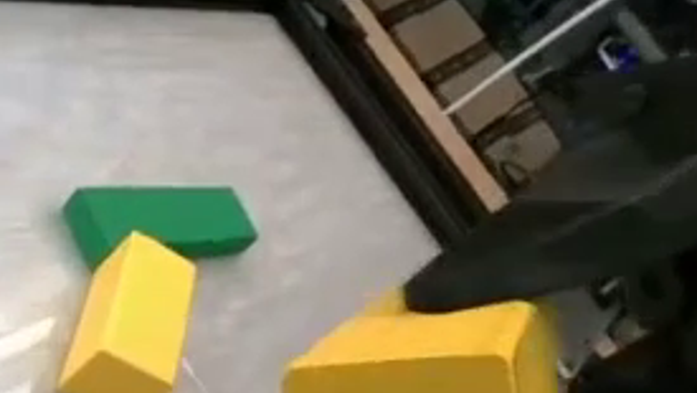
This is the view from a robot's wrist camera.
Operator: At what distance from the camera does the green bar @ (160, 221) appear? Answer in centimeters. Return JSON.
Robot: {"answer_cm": 34.9}
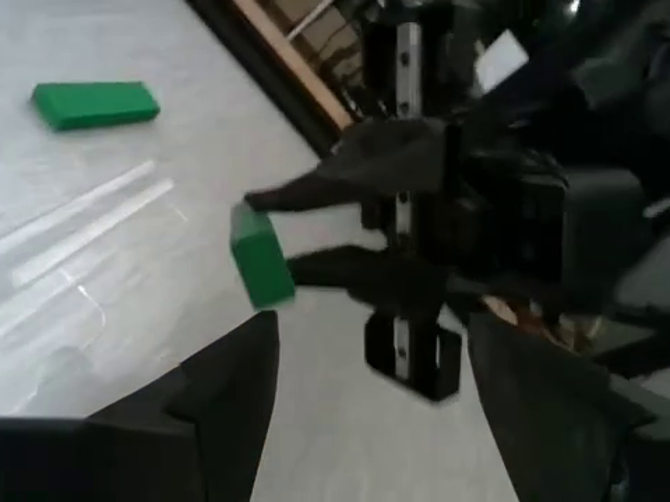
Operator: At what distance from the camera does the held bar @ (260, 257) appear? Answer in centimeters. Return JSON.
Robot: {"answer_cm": 14.4}
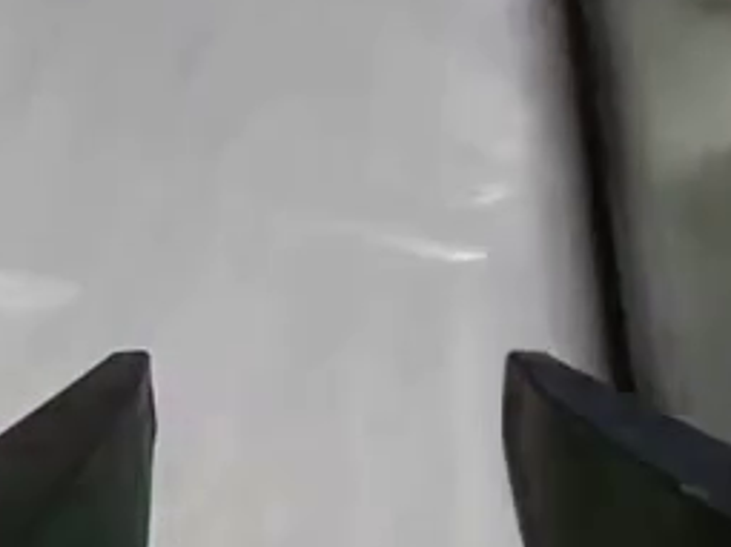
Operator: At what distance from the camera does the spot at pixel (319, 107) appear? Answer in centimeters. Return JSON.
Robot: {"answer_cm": 26.7}
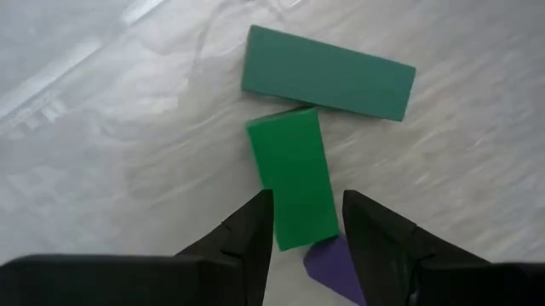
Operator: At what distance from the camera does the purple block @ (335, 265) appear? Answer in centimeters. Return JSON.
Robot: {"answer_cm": 13.7}
